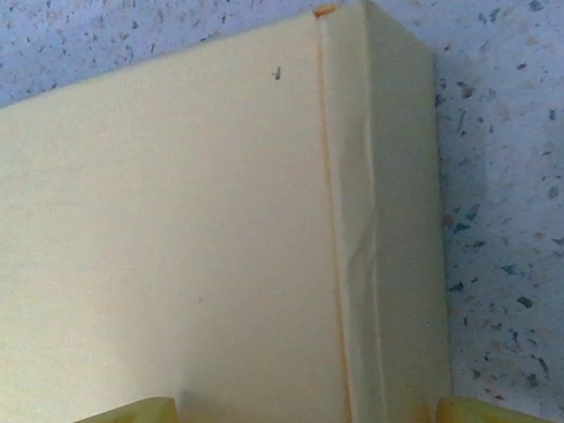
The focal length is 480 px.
Tell me the distance between pixel [231, 15] and pixel [393, 176]. Report lengths in inches.

3.0

What is the distance between the camera and pixel [32, 390]? Report lengths in inches.

4.8

Any idea how far pixel [32, 390] is from pixel [460, 244]? Report lengths in inches.

4.4

distance camera pixel [393, 176]
Report lengths in inches.

3.1

